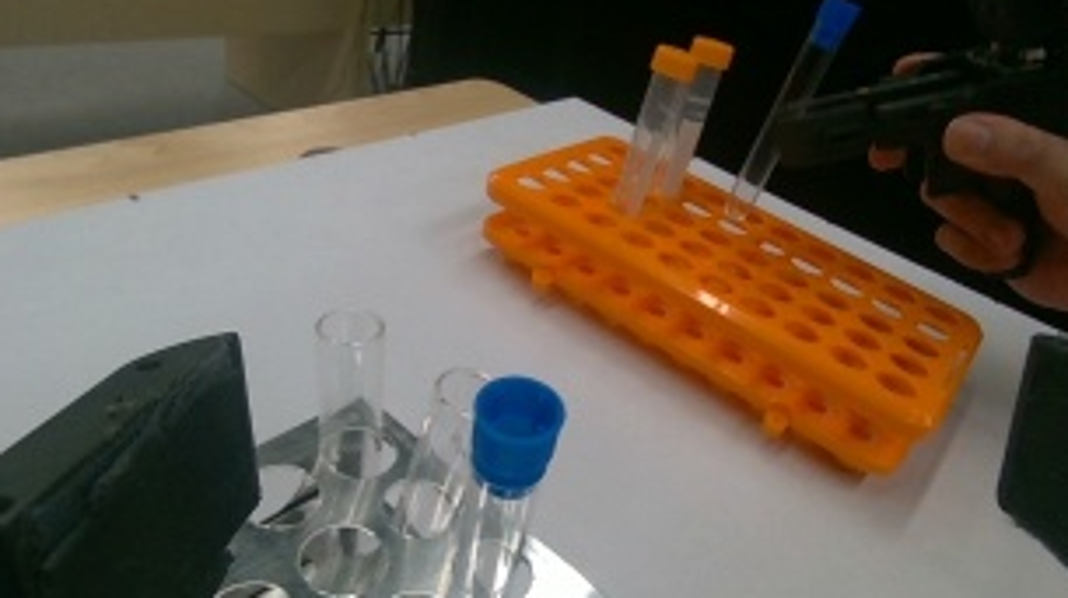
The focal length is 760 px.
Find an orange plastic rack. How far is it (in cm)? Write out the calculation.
Pixel: (842, 351)
Endpoints: (489, 178), (943, 412)
Size in pixels = sqrt((943 - 489)^2 + (412 - 178)^2) = 511 px
True size ≈ 23.9 cm
Depth = focal length * true size / size in pixels = 760 * 23.9 / 511 = 35.5 cm
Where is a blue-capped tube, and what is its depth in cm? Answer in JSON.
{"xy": [838, 15], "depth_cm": 33.5}
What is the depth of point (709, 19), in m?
1.177
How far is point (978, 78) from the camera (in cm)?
35.0
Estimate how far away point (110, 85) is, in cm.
192.6
